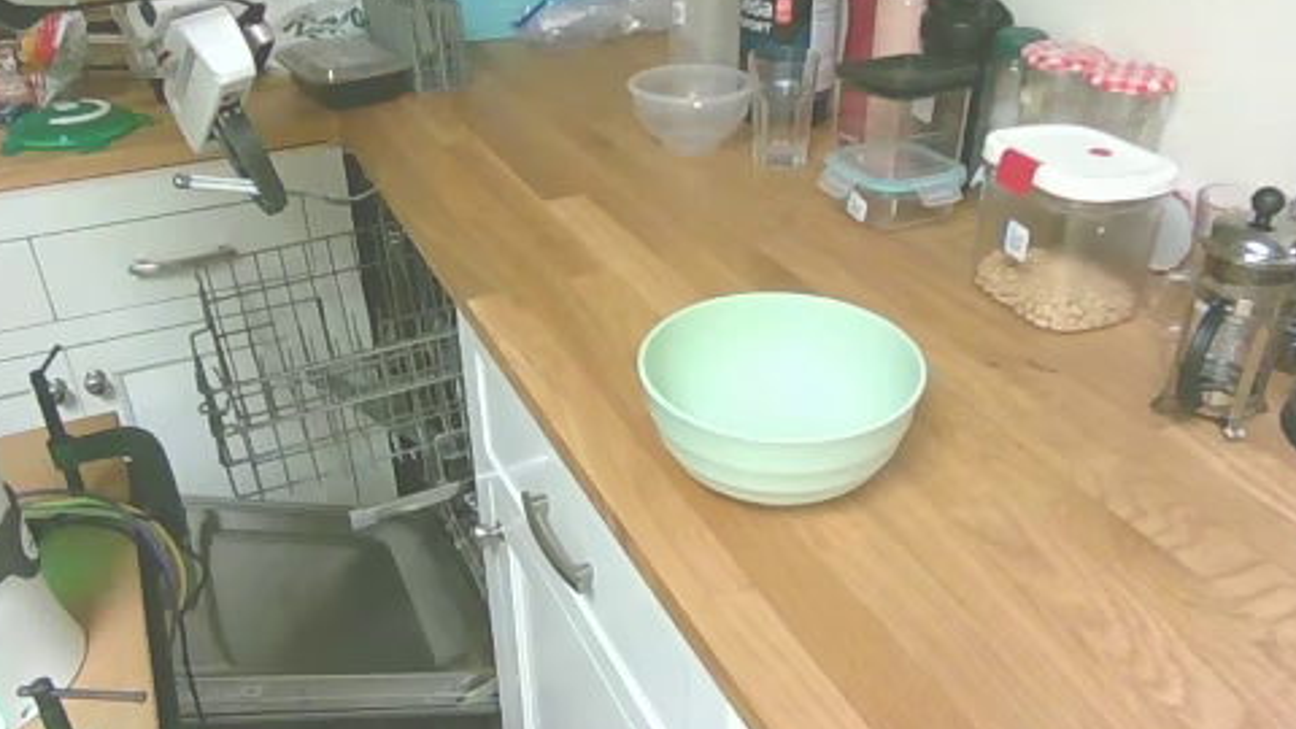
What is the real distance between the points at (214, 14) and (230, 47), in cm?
3.5
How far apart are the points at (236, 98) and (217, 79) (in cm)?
7.1
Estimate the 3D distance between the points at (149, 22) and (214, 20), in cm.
6.6
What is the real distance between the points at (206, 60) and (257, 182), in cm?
12.7
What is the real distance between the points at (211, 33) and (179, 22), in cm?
2.8
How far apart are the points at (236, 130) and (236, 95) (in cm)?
3.4
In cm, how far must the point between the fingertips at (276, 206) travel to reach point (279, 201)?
1.0
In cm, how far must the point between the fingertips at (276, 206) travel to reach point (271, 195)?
1.4
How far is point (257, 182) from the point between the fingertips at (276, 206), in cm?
3.0
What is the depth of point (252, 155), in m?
1.004
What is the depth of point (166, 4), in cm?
92.6
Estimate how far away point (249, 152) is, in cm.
100.3
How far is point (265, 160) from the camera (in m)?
1.011
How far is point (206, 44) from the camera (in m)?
0.924
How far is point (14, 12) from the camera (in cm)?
89.3
